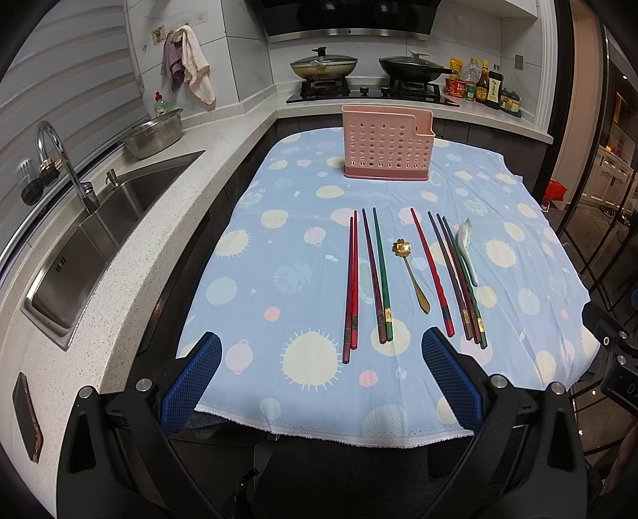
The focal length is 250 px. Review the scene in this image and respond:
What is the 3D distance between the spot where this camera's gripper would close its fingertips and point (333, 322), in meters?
0.154

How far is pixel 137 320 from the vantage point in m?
0.244

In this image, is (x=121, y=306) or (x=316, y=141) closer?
(x=121, y=306)

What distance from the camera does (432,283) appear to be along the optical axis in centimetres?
30.2

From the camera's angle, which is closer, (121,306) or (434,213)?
(121,306)

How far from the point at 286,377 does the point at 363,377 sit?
0.267ft

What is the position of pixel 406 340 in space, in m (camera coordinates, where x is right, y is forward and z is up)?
(0.098, 0.253, -0.092)

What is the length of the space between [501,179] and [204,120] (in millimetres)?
1089

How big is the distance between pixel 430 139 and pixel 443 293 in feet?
1.024

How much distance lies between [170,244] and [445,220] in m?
0.448

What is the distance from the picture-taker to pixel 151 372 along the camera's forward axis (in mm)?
250

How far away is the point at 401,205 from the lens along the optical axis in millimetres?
419

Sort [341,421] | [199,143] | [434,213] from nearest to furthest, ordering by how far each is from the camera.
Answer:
[341,421] < [434,213] < [199,143]

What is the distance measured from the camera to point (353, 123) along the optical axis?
1.340ft

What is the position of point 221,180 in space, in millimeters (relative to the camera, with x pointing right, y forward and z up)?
(-209, 476, 167)

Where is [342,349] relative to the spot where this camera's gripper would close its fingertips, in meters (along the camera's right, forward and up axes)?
(0.025, 0.125, -0.064)

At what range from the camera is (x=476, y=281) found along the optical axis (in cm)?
29.3

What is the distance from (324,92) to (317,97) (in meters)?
0.074

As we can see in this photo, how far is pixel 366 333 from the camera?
266 millimetres

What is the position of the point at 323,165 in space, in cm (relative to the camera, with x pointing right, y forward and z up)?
(0.8, 54.4, 21.9)

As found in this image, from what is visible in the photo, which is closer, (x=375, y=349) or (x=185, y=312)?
(x=375, y=349)

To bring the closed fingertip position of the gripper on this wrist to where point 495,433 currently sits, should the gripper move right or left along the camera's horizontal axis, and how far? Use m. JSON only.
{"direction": "right", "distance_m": 0.047}

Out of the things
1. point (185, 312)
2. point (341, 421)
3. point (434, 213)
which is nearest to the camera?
point (341, 421)

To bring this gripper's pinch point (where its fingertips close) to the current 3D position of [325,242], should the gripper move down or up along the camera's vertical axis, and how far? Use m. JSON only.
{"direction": "up", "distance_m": 0.059}

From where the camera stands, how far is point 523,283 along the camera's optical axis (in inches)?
10.97

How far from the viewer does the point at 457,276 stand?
0.304 m

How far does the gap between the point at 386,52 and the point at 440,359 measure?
156.1 centimetres
